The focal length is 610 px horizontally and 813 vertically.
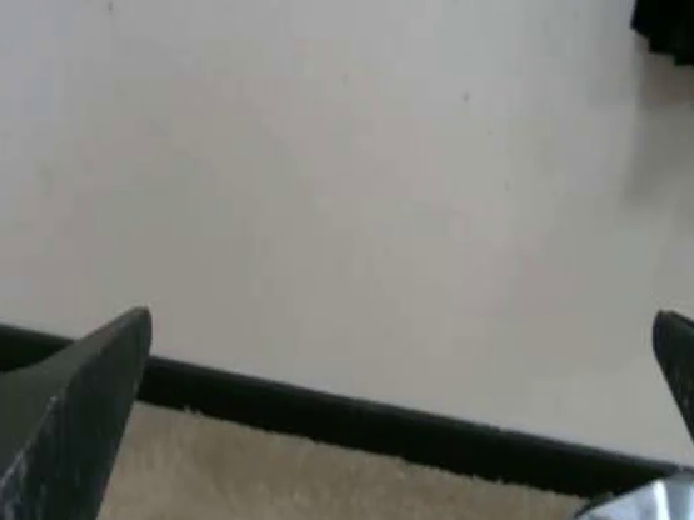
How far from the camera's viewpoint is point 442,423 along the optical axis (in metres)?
0.688

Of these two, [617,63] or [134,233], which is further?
[134,233]

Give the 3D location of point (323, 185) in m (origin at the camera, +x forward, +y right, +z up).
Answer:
(0.607, -0.024, 0.054)

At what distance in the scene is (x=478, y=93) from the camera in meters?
0.551

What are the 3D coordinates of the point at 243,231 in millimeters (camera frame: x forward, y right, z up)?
(641, -108, 21)

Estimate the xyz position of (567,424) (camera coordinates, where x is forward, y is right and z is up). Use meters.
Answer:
(0.666, 0.243, -0.137)

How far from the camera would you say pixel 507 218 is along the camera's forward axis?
58.9cm

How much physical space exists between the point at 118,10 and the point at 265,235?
0.680 feet

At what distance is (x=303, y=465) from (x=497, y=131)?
0.349 metres

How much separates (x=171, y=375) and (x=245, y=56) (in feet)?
1.014

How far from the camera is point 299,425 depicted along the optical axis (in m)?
0.716

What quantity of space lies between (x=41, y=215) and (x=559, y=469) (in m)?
0.615

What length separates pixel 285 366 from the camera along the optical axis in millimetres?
699

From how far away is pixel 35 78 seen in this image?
61.3 centimetres

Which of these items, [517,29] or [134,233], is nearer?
[517,29]

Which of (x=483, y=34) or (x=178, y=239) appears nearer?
(x=483, y=34)

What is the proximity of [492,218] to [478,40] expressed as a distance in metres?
0.127

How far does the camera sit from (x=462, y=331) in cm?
64.4

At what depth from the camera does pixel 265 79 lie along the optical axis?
0.577 metres

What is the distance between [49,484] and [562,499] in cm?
68.6

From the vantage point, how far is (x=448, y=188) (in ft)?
1.929
